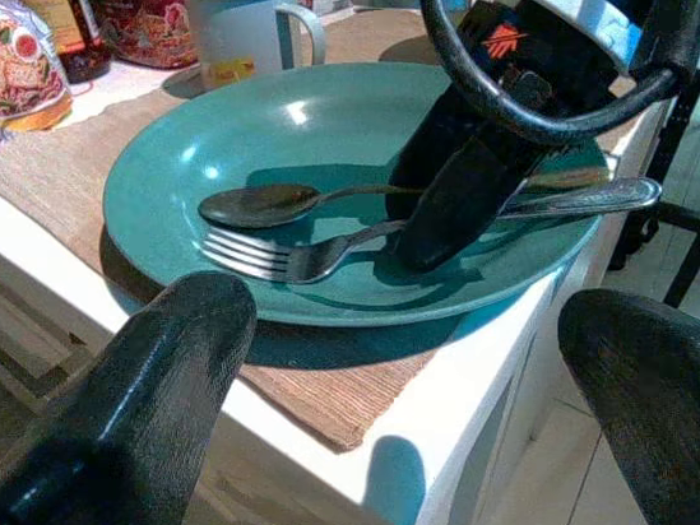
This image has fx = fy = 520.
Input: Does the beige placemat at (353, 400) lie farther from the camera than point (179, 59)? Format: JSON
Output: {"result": false}
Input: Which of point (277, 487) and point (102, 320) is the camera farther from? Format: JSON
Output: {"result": "point (102, 320)"}
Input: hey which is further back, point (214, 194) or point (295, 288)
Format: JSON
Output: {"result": "point (214, 194)"}
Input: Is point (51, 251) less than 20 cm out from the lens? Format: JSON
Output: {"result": false}
